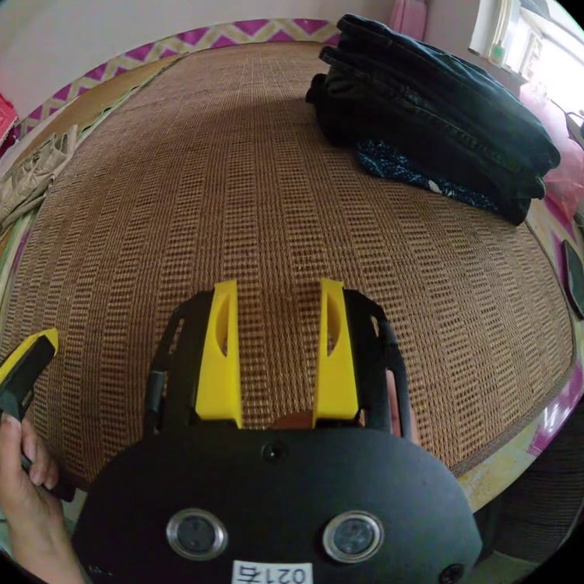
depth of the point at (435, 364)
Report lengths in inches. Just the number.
7.9
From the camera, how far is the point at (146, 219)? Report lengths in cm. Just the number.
26.2
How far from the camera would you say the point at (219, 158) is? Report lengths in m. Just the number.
0.312
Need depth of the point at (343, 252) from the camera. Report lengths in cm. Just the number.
24.9
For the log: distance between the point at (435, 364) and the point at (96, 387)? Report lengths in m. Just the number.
0.369
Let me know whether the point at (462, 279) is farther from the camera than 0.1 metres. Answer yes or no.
Yes.
